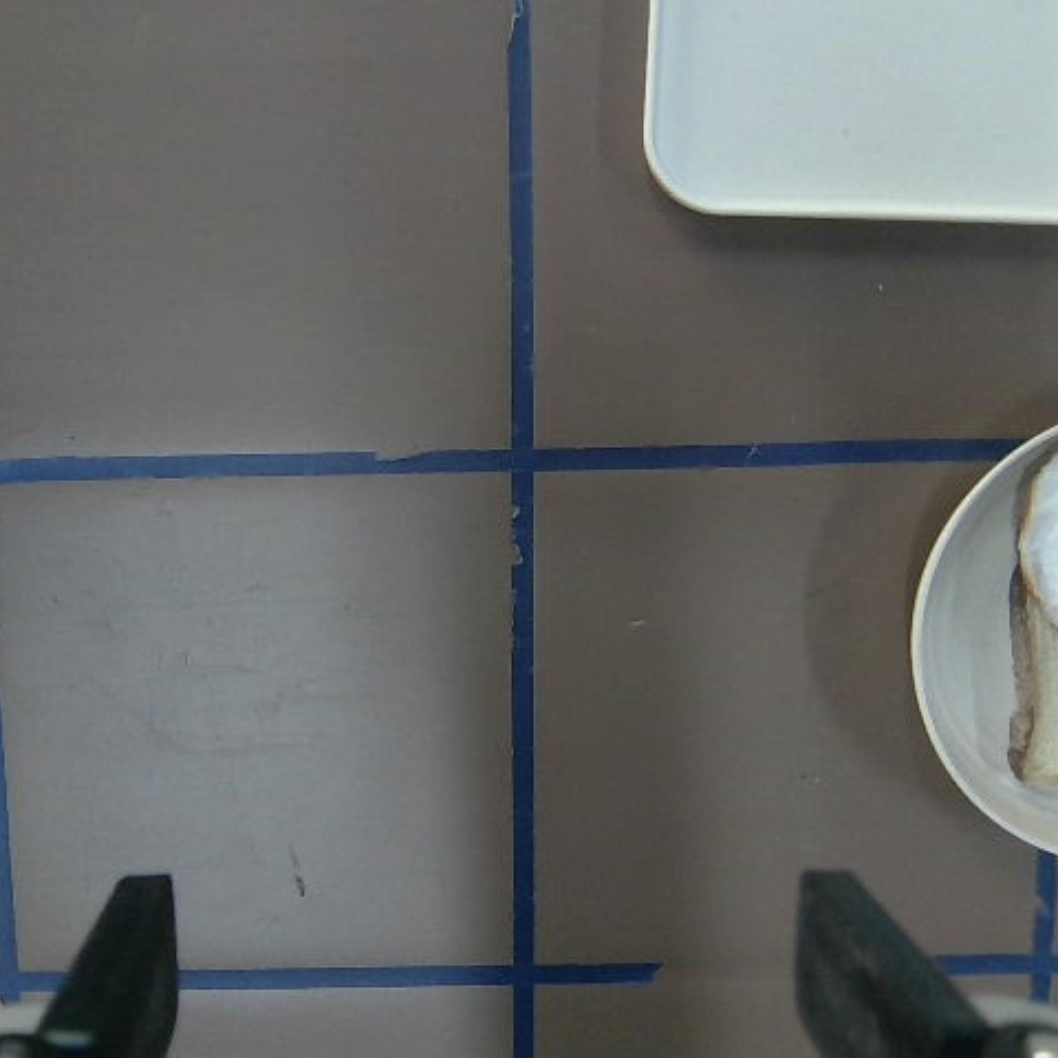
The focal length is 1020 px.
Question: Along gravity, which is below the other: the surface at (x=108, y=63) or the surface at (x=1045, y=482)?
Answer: surface at (x=108, y=63)

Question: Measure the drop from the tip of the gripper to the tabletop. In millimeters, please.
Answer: 296

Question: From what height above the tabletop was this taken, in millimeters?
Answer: 449

